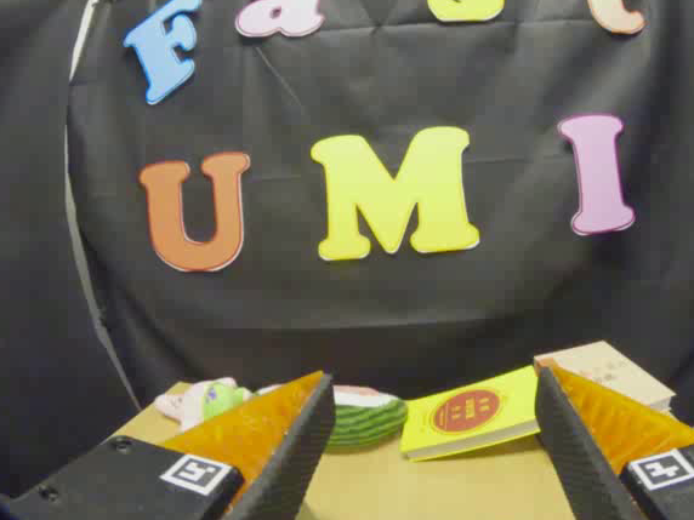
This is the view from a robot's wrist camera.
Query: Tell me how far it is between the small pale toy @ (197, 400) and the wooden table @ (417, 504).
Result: 0.486 m.
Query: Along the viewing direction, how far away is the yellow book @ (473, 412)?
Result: 0.610 m.
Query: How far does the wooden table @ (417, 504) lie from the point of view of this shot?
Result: 0.500 m.
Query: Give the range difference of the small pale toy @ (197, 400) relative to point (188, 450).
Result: 0.635 m.
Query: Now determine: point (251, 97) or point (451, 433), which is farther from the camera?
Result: Point (251, 97).
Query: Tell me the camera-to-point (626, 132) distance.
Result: 0.676 m.
